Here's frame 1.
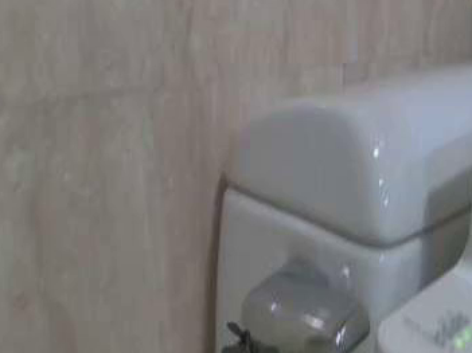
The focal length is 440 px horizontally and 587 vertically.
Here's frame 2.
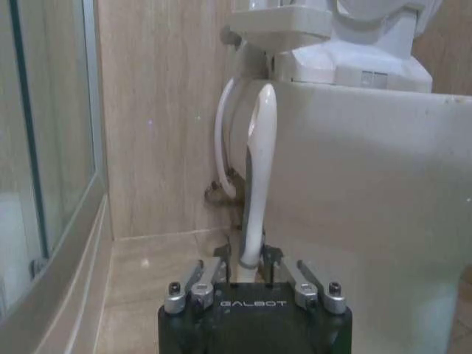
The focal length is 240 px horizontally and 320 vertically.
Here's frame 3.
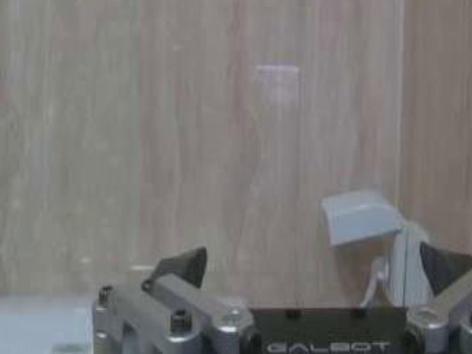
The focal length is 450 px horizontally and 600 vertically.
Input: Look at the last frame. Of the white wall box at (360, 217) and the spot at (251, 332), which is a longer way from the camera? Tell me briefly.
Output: It would be the white wall box at (360, 217).
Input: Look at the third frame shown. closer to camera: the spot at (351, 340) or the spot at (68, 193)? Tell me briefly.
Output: The spot at (351, 340) is nearer.
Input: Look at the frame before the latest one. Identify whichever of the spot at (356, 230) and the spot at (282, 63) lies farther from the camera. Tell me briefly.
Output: The spot at (282, 63), by depth.
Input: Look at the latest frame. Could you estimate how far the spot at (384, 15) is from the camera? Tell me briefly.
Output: 719 mm.
